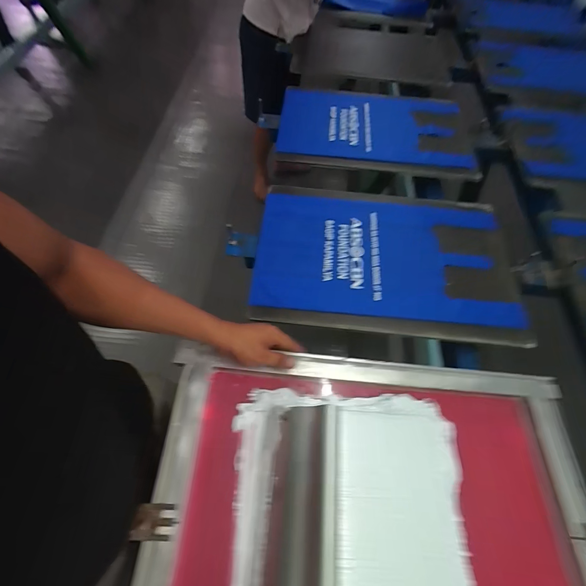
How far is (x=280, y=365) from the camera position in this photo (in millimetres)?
472

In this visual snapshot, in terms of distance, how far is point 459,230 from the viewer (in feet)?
2.420

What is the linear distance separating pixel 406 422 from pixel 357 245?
398mm

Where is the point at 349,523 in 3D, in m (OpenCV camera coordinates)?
(0.081, 0.328, 0.431)

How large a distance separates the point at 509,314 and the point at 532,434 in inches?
9.28

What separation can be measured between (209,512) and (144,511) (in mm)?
85

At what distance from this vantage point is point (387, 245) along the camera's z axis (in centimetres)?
72.8

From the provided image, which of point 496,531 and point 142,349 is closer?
point 496,531

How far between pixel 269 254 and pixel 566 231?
0.753m

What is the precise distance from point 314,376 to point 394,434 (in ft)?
0.515

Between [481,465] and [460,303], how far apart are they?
30.9 centimetres

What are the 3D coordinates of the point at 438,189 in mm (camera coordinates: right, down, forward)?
(439, -312, 909)

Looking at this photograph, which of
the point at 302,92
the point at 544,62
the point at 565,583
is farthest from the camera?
the point at 544,62

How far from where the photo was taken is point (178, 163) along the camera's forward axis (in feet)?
7.030

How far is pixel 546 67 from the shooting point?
1.154 meters

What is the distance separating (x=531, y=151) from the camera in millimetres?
940

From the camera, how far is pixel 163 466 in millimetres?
436

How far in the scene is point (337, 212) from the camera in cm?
77.0

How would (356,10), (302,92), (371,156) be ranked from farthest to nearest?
(356,10) > (302,92) > (371,156)

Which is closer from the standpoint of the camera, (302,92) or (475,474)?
(475,474)

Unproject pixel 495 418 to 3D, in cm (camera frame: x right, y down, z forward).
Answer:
(35.2, 21.9, 52.7)

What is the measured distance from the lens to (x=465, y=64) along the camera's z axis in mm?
1189

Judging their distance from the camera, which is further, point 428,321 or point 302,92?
point 302,92
